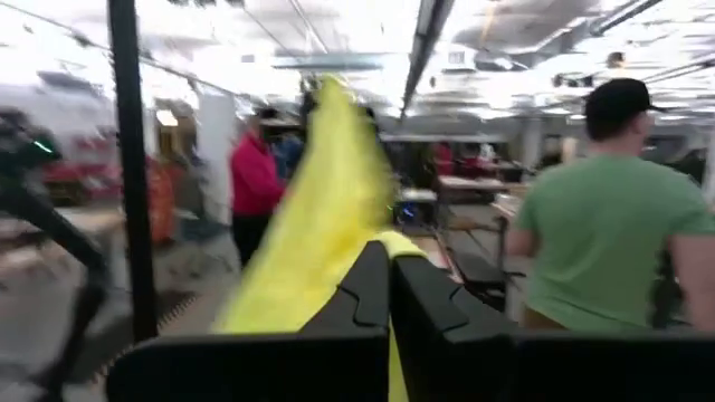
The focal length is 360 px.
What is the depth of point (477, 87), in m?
4.900
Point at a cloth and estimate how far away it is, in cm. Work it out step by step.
Pixel: (254, 176)
Edge pixels: (232, 175), (276, 173)
Size in the image = √((276 − 232)² + (175 − 173)²) = 44 px
Actual size ≈ 30.0 cm
Distance = focal length × actual size / size in the image = 360 × 30.0 / 44 = 245.5 cm
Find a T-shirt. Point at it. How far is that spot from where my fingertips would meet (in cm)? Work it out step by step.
Where the fingertips would meet: pixel (390, 261), depth ≈ 10.9 cm
T-shirt: pixel (609, 202), depth ≈ 94.1 cm
Ahead = object depth − fingertip depth = 94.1 − 10.9 = 83.2 cm
Right of the fingertips ≈ 65.5 cm
Down from the fingertips ≈ -1.0 cm
Total distance = √(ahead² + right² + down²) = √(83.2² + 65.5² + (-1.0)²) = 105.9 cm
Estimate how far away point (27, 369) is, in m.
2.295
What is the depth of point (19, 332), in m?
2.647
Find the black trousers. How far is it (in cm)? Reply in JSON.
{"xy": [249, 227], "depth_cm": 244.7}
